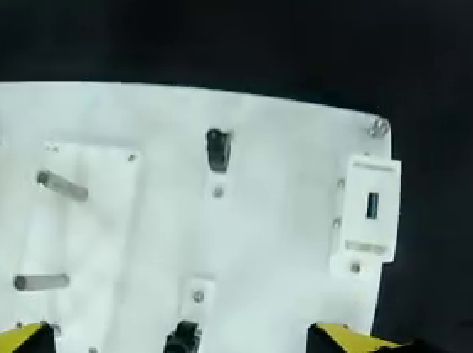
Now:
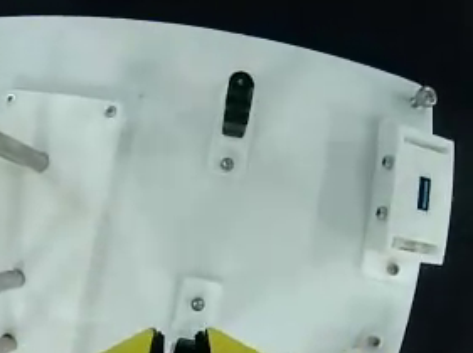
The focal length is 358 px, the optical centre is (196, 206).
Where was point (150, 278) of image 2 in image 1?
[164, 279]
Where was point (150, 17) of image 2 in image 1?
[159, 81]
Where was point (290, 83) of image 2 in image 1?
[265, 127]
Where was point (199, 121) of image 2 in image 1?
[197, 161]
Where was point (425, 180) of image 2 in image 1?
[373, 195]
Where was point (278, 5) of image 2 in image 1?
[258, 63]
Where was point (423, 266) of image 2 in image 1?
[384, 265]
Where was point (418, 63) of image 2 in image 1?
[378, 96]
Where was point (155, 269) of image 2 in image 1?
[167, 273]
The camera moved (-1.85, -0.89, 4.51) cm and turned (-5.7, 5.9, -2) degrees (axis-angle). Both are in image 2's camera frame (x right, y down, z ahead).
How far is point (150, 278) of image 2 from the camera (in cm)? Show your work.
Same point in image 1: (164, 279)
Lens distortion: small
Corrected for the turn = (164, 279) rotated by (5.7, -5.9, 2) degrees = (125, 242)
Shift in y = 242 − 278 = -36 px
Pixels from centre = 242 − 206 = 36 px
Depth = (focal length × move down − pixels from centre × move ahead) / shift = (358 × (-0.89) − 36 × 4.51) / (-36) = (-318.62 − 162.36) / (-36) = -480.98 / (-36) = 13.4 cm
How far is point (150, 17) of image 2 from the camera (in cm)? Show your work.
Same point in image 1: (159, 81)
Lens distortion: too large to triangulate
Estimated depth ≈ 14.8 cm
